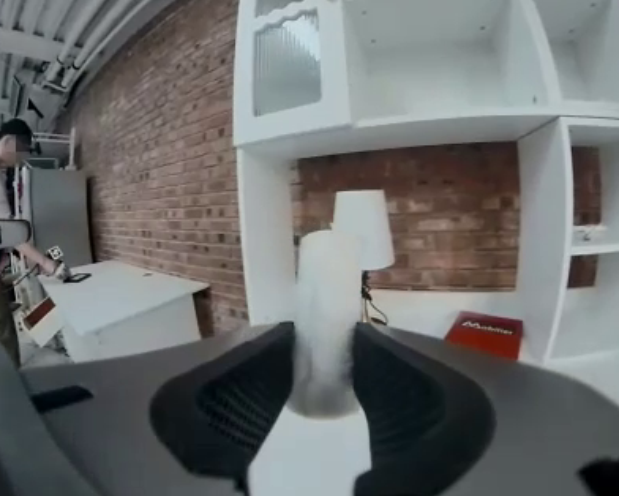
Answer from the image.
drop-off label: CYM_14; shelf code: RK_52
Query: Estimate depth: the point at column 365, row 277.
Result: The point at column 365, row 277 sits about 22.9 inches away.
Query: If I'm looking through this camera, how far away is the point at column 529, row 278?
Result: 18.4 inches.
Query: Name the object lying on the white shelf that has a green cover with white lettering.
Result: The cover with white lettering is red, not green; it looks like a book or box.
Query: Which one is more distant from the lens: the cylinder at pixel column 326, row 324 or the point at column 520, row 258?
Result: My answer is the point at column 520, row 258.
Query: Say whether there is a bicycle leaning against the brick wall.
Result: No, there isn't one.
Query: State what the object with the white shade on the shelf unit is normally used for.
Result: It is normally used to light up a room.
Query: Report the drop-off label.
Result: The drop-off label is CYM_14.
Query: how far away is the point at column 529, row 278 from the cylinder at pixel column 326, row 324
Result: Roughly 25.6 inches in a straight line.
